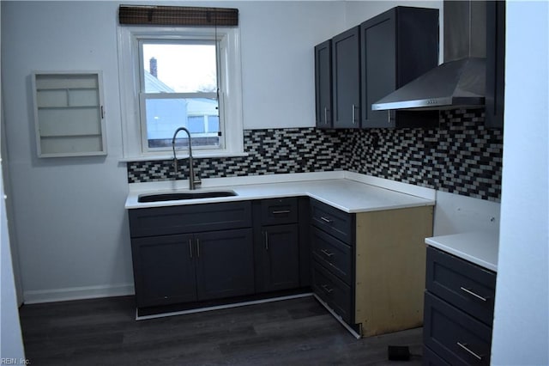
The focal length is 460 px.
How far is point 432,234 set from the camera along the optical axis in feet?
9.78

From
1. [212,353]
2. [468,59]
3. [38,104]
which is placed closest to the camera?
[468,59]

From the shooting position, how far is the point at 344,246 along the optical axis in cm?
295

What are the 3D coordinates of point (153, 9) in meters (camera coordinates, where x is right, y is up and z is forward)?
(-0.95, 1.36, 3.59)

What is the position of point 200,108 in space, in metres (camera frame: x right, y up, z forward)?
(-0.63, 0.63, 3.89)

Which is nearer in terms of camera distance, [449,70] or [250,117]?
[449,70]

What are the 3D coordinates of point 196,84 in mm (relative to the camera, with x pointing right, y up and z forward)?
(-665, 832, 3875)

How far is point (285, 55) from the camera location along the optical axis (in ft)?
13.0

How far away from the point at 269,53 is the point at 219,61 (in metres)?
0.44

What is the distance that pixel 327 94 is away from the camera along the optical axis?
3793 millimetres

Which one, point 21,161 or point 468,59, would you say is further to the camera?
point 21,161

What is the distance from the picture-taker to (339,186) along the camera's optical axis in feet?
12.3

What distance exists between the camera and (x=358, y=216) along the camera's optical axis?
284cm

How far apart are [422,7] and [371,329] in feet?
6.85

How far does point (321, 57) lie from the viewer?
152 inches

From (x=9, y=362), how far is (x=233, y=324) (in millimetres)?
2535

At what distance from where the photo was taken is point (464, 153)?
106 inches

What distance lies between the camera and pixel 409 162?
10.7 feet

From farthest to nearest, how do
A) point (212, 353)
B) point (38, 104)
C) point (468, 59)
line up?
point (38, 104) → point (212, 353) → point (468, 59)

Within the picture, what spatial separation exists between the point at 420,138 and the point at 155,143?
6.94 ft

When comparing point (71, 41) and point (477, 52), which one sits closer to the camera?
point (477, 52)

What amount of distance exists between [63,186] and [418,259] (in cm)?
273

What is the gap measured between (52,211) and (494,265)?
10.5 ft
